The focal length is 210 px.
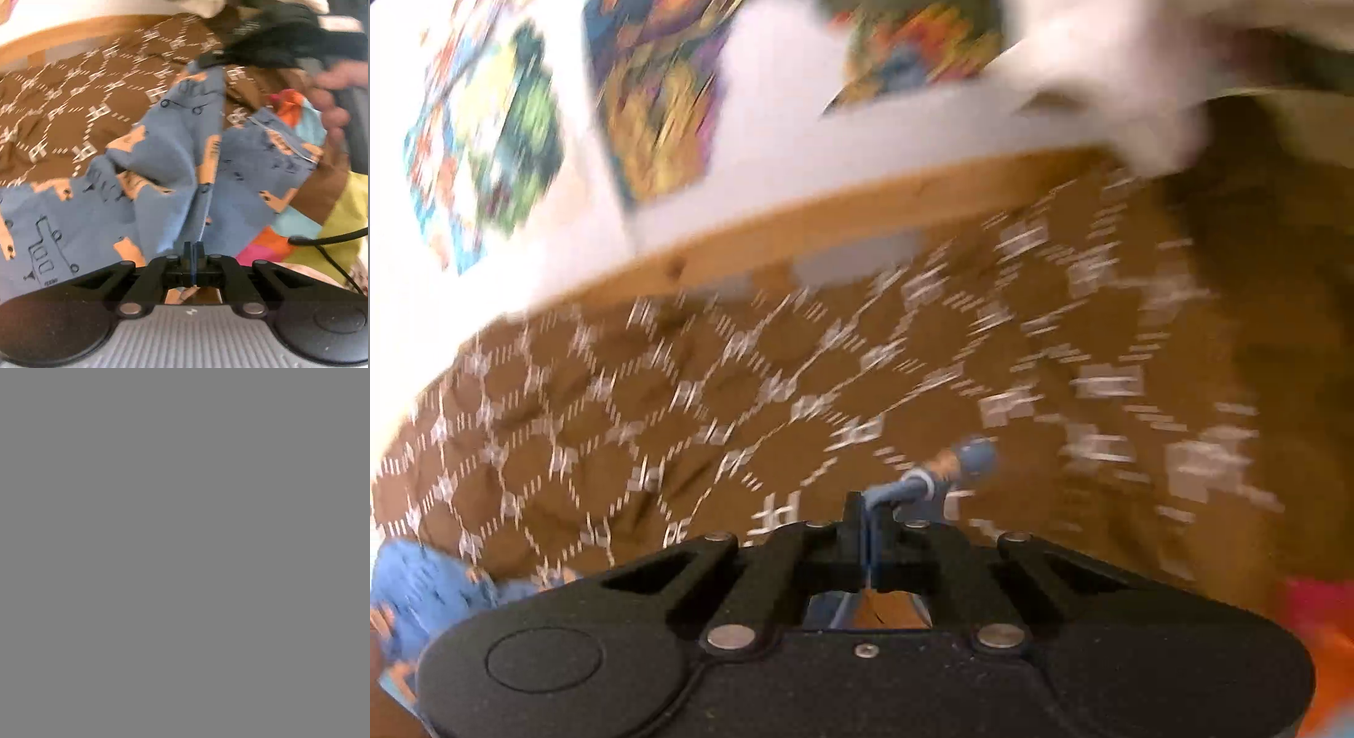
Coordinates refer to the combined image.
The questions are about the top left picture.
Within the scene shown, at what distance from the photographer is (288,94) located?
0.970 feet

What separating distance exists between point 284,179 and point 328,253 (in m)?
0.109

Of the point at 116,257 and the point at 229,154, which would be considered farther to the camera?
the point at 229,154

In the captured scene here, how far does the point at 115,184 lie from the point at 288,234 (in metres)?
0.190

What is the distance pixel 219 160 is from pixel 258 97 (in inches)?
5.73

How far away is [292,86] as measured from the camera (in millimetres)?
325

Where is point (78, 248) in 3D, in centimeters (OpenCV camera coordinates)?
(-10.1, 5.9, 17.6)

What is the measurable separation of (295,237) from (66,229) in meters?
0.239

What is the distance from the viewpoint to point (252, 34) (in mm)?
119

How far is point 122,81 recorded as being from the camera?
0.314m

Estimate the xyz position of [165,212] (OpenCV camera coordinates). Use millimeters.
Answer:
(-15, 23, 169)

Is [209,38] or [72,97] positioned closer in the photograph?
[72,97]

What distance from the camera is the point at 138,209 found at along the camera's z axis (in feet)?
0.614

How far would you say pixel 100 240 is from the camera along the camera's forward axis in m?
0.182

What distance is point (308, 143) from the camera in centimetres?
28.2

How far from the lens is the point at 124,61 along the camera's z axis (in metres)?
0.385
